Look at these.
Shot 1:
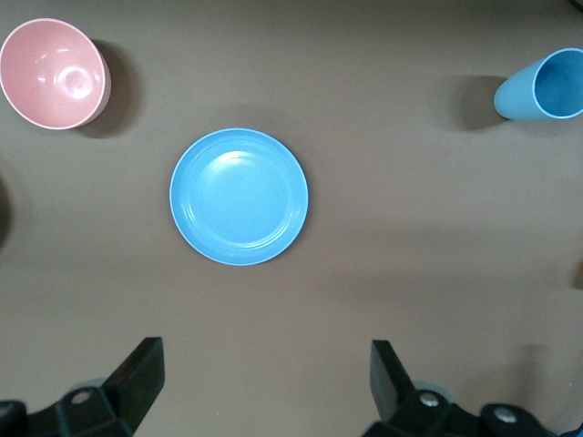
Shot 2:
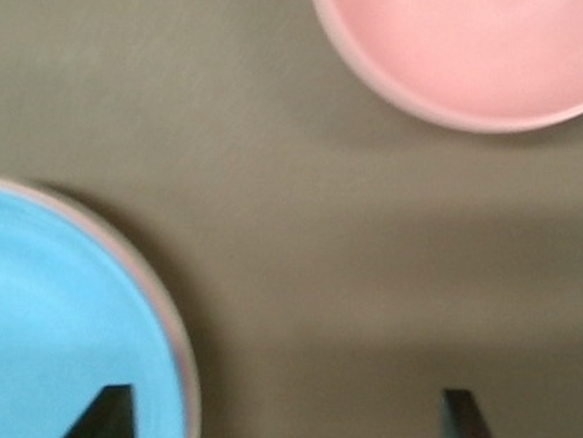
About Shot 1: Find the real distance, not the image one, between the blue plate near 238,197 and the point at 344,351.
11.8 in
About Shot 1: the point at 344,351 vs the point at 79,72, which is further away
the point at 344,351
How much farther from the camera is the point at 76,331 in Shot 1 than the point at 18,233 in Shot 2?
11.4 in
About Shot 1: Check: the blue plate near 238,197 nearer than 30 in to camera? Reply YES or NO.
YES
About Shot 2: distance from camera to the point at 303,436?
11.5 in
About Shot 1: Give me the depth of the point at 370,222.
21.0 in
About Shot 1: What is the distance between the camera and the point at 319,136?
20.2 in
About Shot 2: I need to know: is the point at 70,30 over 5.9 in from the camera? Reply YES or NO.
YES
